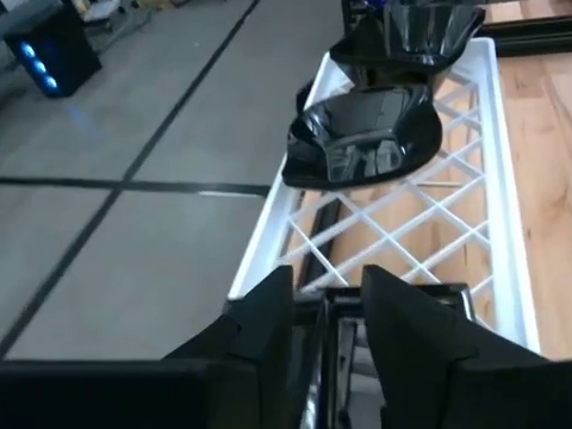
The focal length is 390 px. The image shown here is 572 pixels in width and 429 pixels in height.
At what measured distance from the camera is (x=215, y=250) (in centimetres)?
154.1

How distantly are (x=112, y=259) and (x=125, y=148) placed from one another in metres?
0.831

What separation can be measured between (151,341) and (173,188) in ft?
2.571

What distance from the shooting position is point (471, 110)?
0.867 ft

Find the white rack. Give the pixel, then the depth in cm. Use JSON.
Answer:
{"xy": [502, 179], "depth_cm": 21.5}

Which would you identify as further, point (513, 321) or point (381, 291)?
point (513, 321)

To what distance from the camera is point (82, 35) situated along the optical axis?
290.1cm

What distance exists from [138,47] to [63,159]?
56.82 inches

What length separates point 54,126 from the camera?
257.4 cm

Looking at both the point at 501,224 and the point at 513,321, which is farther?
the point at 501,224

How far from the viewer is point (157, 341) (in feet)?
4.293

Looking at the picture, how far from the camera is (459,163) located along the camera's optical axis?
23.8 centimetres

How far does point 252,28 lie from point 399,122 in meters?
3.135

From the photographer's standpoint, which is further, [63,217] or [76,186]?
[76,186]

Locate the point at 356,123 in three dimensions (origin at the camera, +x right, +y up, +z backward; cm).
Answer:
(4.4, 5.6, -23.7)

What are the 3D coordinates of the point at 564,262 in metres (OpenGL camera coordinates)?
(0.241, -0.042, -0.326)

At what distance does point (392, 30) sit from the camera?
301 millimetres

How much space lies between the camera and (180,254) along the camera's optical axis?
1.569 m
